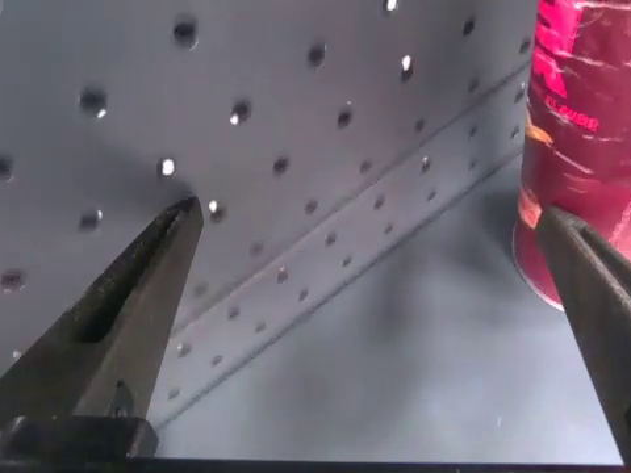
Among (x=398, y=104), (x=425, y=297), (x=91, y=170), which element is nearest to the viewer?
(x=91, y=170)

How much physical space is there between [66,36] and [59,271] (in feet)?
0.206

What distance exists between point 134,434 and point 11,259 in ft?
0.232

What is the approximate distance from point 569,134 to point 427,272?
0.100 m

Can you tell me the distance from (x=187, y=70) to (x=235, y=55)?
0.039 ft

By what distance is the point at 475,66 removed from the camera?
14.9 centimetres

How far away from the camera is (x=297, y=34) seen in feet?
0.353

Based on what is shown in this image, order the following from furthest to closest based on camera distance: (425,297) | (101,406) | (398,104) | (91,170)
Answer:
(425,297)
(398,104)
(91,170)
(101,406)

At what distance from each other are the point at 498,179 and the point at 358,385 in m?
0.115

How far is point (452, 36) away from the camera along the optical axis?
134mm

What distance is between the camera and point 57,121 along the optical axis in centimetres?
9.3

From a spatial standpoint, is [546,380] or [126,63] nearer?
[126,63]

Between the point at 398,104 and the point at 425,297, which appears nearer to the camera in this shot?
the point at 398,104

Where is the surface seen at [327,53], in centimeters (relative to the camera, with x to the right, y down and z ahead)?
(0.3, -4.9, 11.6)

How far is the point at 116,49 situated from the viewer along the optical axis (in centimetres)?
9.0

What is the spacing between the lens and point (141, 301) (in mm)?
90

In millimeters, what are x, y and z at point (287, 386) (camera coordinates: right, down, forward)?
(-12, 67, 191)

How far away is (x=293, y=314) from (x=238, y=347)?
2.8 cm

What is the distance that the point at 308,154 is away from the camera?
137 mm

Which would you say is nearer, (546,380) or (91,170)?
(91,170)

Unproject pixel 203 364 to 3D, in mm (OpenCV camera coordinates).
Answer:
(-47, 54, 184)

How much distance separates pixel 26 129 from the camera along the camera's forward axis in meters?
0.091

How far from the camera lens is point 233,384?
0.198 metres
